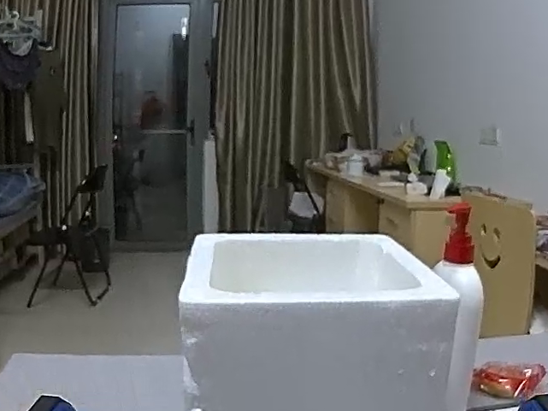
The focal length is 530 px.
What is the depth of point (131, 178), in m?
3.92
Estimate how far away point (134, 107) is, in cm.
381.0
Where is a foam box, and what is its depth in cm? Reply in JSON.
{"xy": [317, 346], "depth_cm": 31.1}
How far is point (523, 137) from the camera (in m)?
2.09
